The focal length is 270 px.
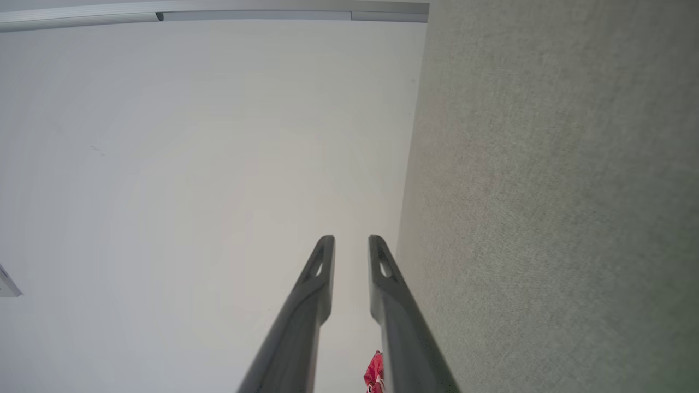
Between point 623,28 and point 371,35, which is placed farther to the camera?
point 371,35

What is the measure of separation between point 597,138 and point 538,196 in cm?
4.2

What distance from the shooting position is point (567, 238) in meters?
0.130

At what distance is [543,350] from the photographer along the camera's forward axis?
14.8 centimetres

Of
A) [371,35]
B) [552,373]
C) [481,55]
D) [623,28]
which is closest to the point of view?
[623,28]

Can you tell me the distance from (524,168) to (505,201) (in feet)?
0.087

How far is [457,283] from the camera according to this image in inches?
9.33

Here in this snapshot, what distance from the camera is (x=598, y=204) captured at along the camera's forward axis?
4.50 inches

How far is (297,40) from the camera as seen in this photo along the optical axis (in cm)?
50.7

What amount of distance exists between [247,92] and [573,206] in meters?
0.548

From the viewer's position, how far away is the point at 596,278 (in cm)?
11.8

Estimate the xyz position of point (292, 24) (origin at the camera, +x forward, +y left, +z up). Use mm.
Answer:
(498, 103, 320)

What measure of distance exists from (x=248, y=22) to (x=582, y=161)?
560 millimetres

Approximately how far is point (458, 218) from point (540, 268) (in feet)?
0.288

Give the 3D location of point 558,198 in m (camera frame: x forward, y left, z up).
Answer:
(0.134, -0.107, -0.001)

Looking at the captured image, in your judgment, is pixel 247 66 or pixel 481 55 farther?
pixel 247 66

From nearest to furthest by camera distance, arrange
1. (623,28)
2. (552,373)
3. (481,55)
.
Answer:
1. (623,28)
2. (552,373)
3. (481,55)

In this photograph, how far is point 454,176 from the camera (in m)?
0.240

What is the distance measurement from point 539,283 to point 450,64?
20.1 centimetres

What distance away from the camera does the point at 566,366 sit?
0.134 metres

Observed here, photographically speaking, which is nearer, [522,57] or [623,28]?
[623,28]

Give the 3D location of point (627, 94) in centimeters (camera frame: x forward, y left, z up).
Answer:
(9.9, -10.9, 4.0)

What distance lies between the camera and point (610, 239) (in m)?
0.111
